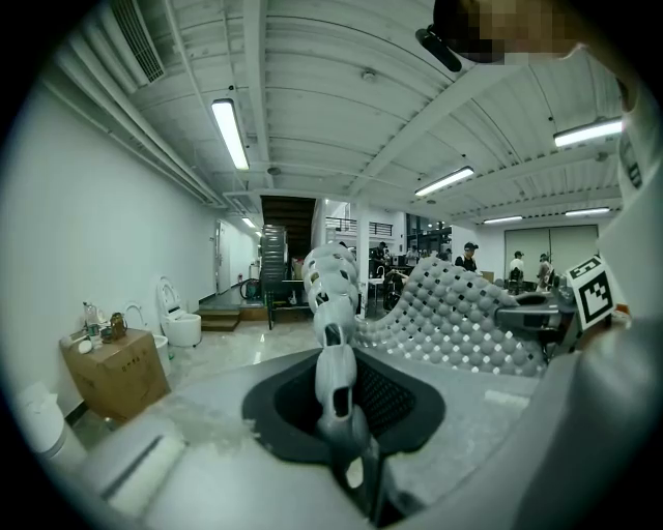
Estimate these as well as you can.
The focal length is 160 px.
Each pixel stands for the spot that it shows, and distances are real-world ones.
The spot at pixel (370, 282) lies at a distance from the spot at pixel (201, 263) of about three hundred seventy-one centimetres.
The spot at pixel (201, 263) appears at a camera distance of two hundred seventy-eight centimetres.
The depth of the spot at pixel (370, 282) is three hundred thirty-six centimetres.
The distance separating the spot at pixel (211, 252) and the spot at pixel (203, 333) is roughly two hundred ten centimetres.
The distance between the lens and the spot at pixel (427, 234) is four hundred twenty-six centimetres.
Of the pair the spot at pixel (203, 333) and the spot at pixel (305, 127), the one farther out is the spot at pixel (203, 333).
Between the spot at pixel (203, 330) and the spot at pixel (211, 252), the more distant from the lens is the spot at pixel (211, 252).
